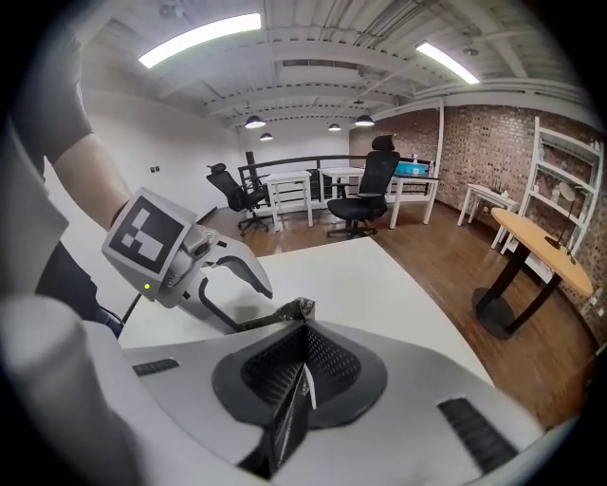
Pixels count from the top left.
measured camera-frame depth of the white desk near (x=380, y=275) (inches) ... 10.0
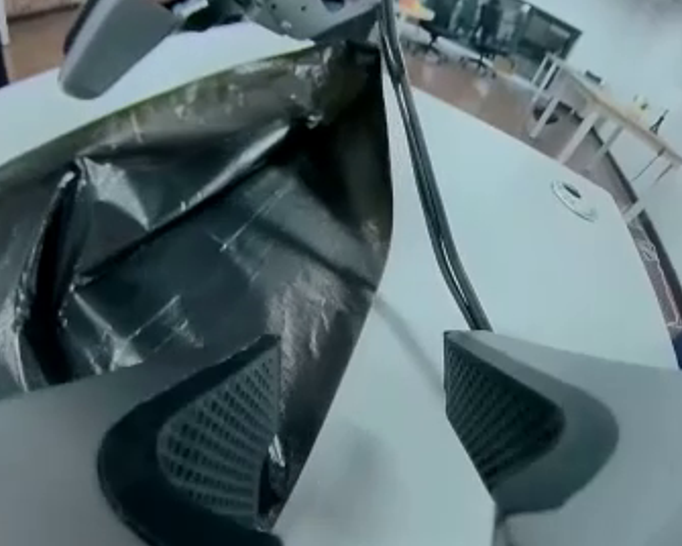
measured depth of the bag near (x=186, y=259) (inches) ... 5.8
